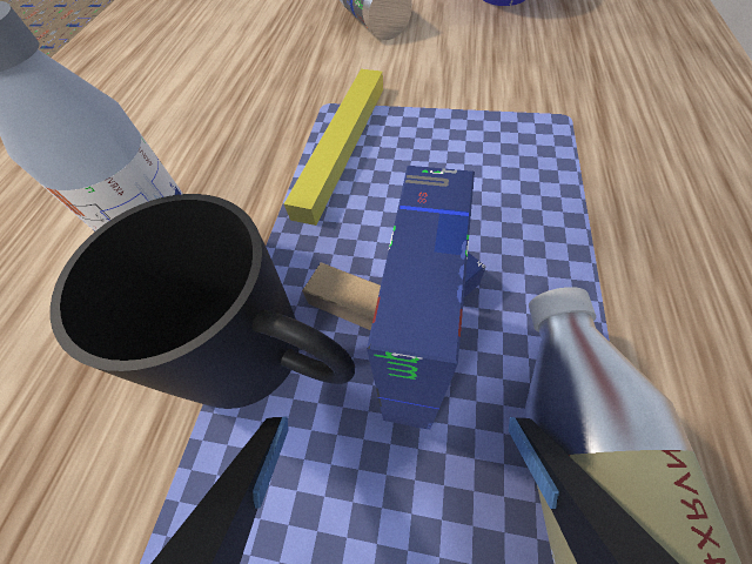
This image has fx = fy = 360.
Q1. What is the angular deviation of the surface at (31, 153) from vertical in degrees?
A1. 24

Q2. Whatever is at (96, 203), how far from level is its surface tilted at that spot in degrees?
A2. 90

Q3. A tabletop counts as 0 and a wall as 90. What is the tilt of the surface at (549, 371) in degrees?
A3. 62

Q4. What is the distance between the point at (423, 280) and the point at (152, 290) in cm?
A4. 16.0

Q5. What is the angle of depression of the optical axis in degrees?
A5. 59

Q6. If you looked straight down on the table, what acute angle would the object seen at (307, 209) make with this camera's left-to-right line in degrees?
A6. 73

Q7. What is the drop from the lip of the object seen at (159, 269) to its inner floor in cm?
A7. 8.1

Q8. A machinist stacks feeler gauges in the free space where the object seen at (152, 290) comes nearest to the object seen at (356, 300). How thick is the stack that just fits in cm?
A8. 1.0

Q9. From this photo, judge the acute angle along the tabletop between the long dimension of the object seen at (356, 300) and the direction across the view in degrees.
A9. 26

